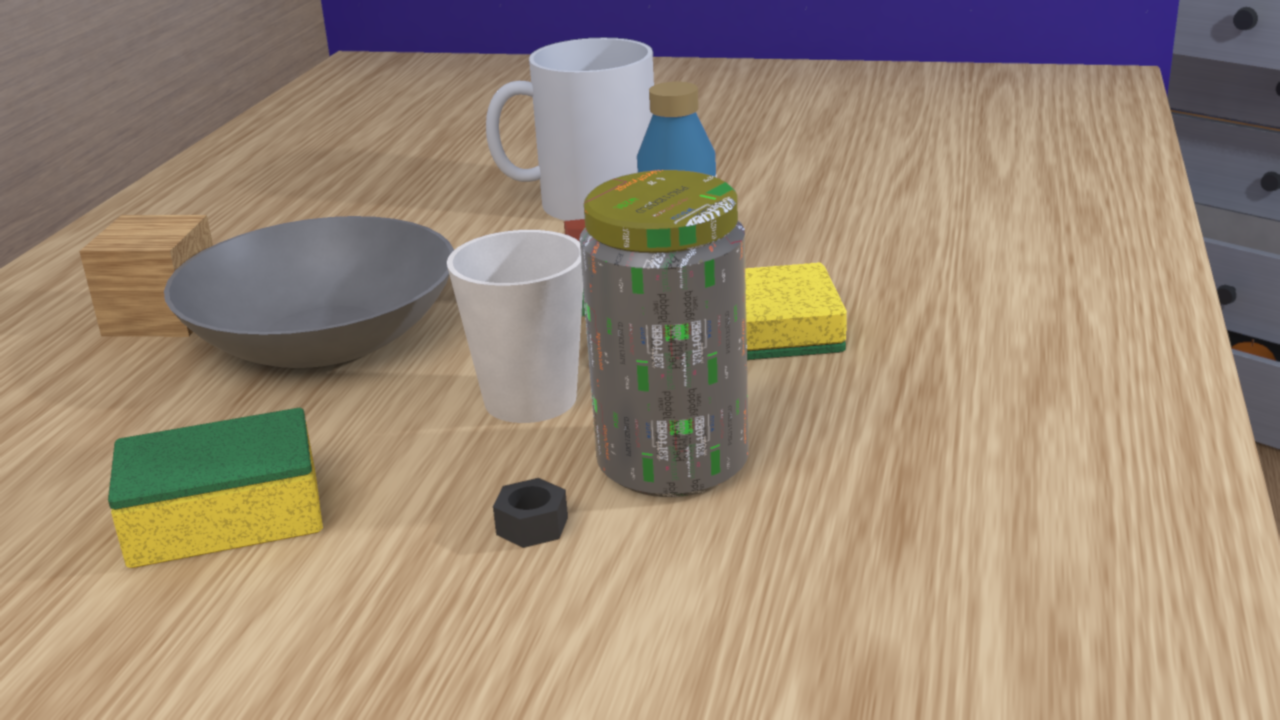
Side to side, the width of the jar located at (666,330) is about 77 mm.
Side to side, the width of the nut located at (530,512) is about 35 mm.
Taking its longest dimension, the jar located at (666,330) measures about 161 mm.
